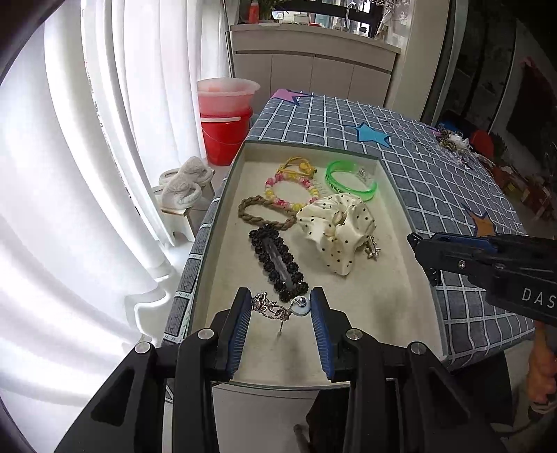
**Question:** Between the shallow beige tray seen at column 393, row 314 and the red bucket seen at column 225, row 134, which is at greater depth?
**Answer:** red bucket

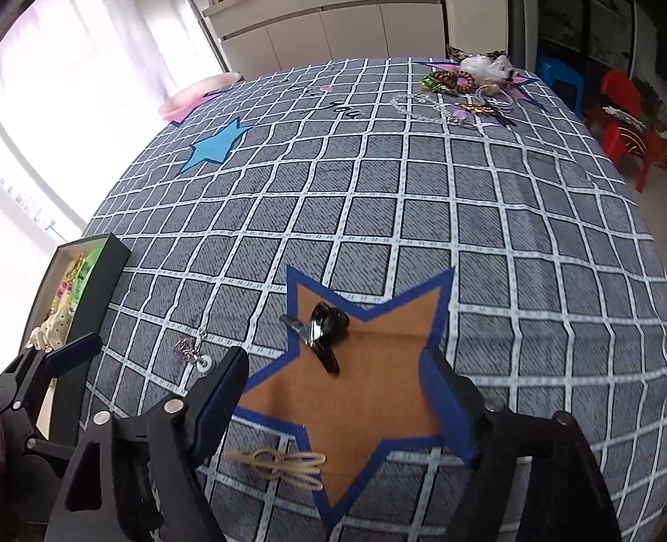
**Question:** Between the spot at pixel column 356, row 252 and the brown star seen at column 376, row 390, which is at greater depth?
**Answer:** spot at pixel column 356, row 252

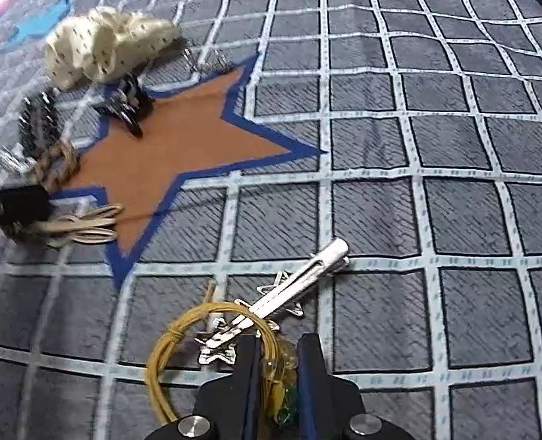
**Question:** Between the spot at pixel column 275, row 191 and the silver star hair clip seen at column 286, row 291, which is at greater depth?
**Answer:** spot at pixel column 275, row 191

